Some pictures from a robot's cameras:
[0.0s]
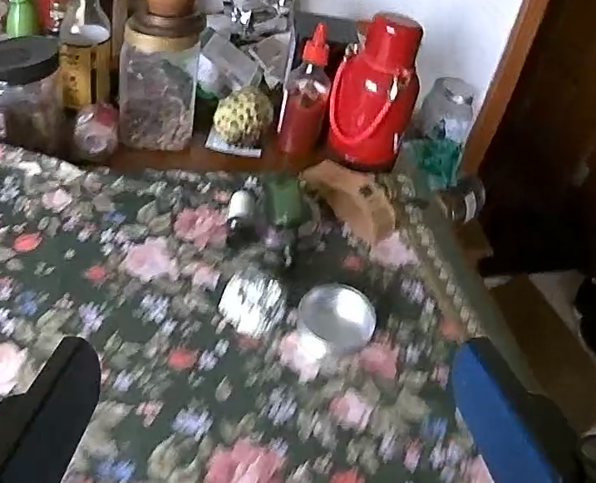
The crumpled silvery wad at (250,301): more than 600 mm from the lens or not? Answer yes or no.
No
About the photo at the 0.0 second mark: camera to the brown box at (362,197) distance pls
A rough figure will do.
Depth: 559 mm.
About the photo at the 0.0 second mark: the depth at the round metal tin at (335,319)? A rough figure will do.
That's 474 mm.
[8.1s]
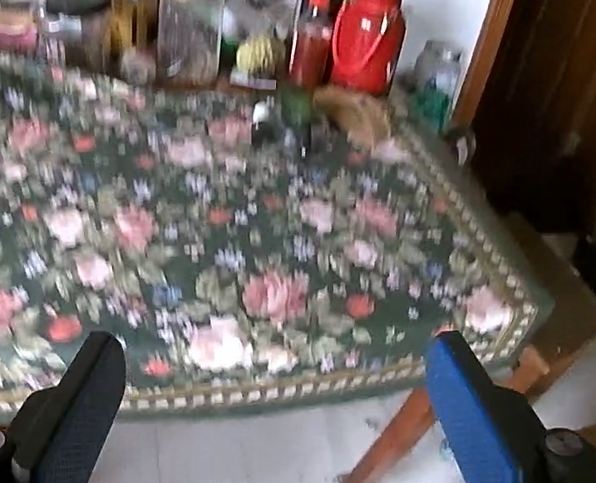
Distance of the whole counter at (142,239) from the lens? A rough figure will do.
Maybe 482 mm.
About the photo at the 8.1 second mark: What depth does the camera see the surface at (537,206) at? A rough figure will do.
Approximately 2030 mm.
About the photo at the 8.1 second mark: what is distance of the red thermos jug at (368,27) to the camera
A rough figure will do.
684 mm from the camera.
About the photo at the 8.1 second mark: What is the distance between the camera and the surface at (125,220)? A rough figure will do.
496 mm.
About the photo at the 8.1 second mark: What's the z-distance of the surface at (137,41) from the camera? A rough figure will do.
I'd estimate 717 mm.
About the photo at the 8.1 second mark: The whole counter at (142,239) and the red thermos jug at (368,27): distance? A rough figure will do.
Estimated: 445 mm.
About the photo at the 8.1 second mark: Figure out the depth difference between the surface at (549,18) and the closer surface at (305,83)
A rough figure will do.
by 941 mm
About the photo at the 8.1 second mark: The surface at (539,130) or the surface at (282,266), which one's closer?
The surface at (282,266), it seems.
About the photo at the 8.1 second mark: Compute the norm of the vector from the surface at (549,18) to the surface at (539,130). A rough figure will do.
Just about 475 mm.
